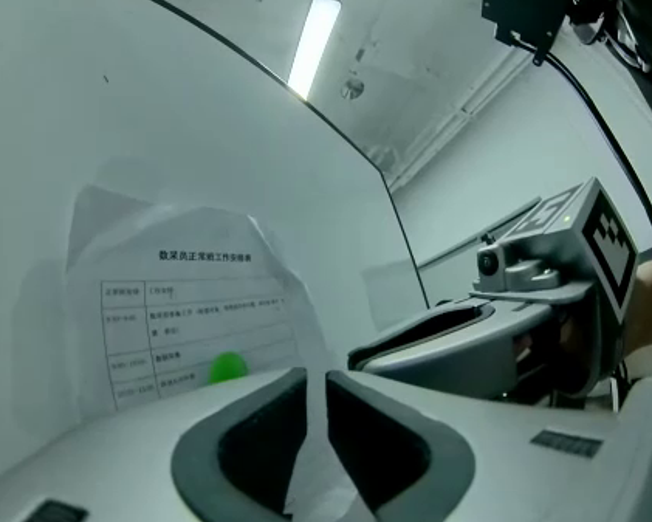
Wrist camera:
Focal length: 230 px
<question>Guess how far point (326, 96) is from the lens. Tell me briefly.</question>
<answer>Approximately 222.2 centimetres.</answer>
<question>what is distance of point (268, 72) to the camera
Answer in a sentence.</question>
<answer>It's about 38.4 centimetres away.</answer>
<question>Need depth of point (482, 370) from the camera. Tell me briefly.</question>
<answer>Around 8.5 centimetres.</answer>
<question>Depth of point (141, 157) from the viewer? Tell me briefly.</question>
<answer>Around 14.7 centimetres.</answer>
